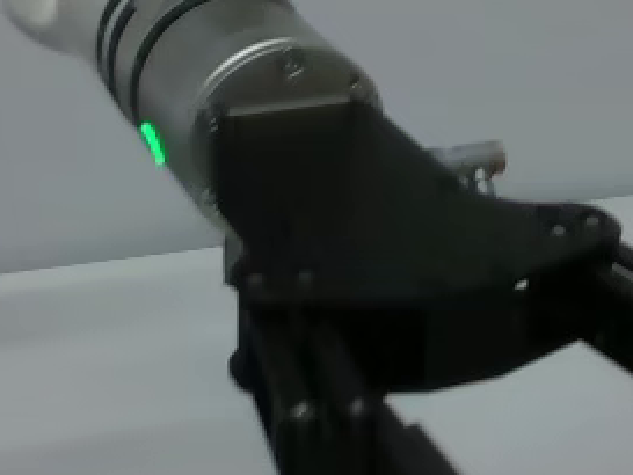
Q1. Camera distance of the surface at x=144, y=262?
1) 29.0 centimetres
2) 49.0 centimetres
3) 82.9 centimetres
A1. 3)

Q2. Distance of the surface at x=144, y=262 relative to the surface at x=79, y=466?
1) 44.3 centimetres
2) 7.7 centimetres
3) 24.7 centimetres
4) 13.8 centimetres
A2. 3)

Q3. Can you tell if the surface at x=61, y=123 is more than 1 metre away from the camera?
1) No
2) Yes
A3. 1)

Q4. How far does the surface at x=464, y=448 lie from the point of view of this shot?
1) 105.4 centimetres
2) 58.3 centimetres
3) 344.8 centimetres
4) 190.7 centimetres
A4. 2)

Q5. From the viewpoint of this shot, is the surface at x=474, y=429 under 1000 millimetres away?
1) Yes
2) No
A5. 1)

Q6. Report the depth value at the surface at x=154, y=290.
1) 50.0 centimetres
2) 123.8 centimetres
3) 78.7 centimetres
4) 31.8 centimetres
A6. 3)

